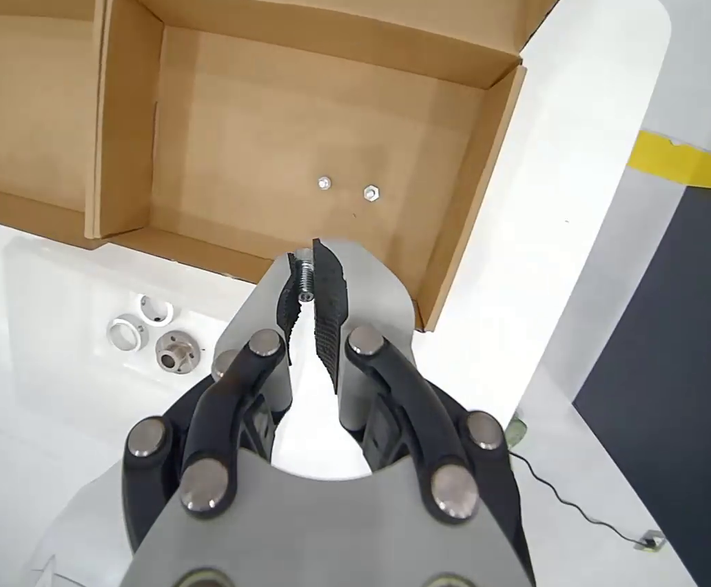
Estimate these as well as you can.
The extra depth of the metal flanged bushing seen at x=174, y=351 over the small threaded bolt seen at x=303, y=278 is 9.8 inches.
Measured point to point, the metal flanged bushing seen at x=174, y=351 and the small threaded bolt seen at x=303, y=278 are 12.7 inches apart.
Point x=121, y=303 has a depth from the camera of 15.2 inches.
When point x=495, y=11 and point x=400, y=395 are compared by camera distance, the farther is point x=495, y=11.
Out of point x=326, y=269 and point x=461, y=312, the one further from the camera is point x=461, y=312.
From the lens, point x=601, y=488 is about 52.7 inches away.
